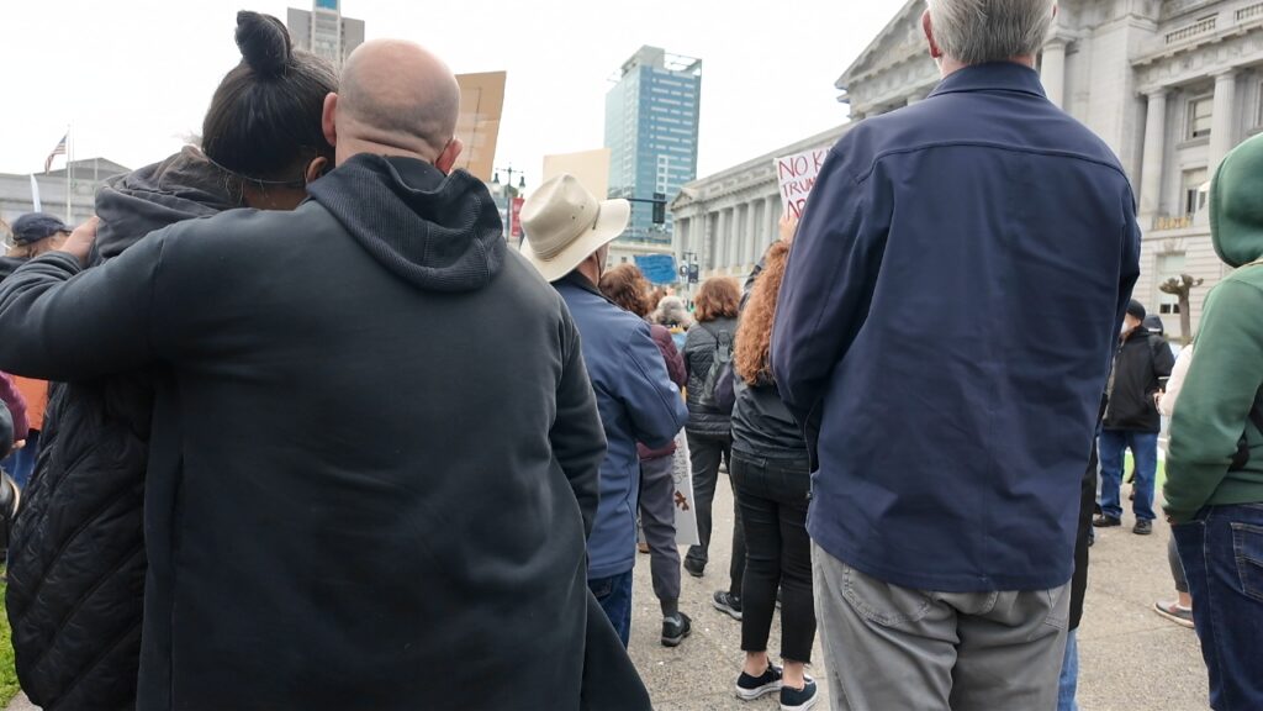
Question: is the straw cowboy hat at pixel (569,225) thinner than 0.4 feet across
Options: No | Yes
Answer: No

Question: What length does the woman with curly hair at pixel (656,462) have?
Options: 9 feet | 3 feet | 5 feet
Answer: 5 feet

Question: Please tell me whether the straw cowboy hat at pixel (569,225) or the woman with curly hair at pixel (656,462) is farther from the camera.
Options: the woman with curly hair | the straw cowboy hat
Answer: the woman with curly hair

